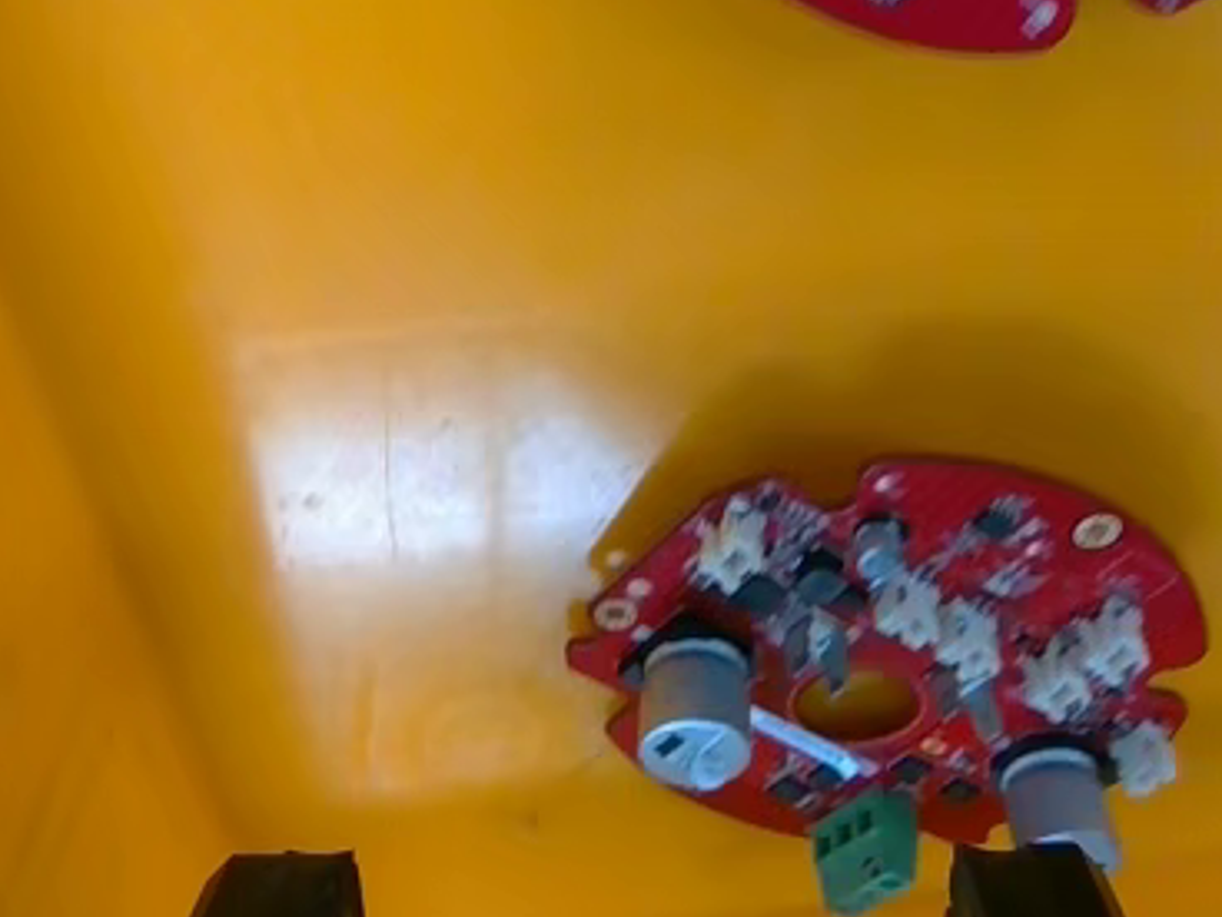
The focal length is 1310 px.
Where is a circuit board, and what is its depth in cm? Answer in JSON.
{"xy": [921, 632], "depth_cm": 18.1}
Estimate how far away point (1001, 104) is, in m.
0.16
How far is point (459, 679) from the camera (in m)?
0.21
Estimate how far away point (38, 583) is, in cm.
17.3
